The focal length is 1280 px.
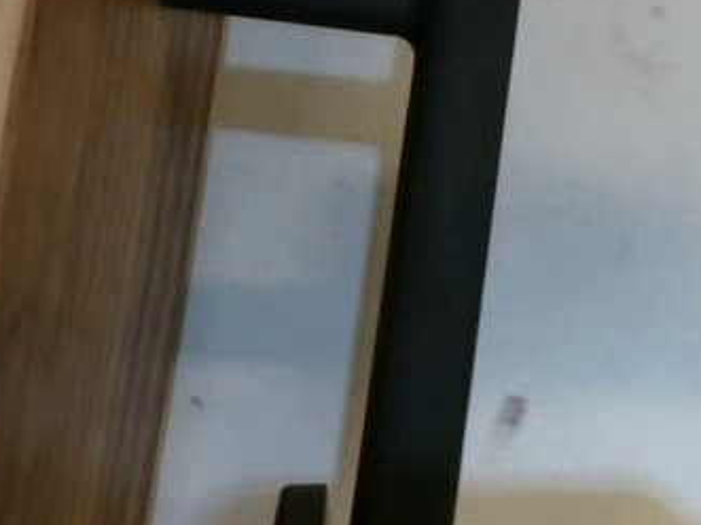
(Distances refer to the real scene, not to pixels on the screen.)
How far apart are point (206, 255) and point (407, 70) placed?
0.06 meters

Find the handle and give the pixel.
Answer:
(430, 272)

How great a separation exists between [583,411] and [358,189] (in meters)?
0.06

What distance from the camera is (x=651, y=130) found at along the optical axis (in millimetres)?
261

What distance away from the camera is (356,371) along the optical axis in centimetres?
25.6

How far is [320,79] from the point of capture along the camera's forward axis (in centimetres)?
26.8

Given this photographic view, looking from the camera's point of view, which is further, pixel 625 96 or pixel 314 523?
pixel 625 96

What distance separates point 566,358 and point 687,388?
24 millimetres

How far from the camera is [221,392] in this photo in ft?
0.84

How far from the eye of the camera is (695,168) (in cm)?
25.9

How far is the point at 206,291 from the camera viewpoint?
261mm

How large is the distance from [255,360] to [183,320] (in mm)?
17

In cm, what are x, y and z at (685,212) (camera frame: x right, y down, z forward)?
(6.8, -1.0, 25.8)

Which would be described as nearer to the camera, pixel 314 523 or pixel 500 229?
pixel 314 523

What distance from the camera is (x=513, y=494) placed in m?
0.25

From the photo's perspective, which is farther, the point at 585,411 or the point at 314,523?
the point at 585,411

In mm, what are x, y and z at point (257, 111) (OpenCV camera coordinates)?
(-19, -32, 267)

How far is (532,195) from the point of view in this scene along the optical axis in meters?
0.26
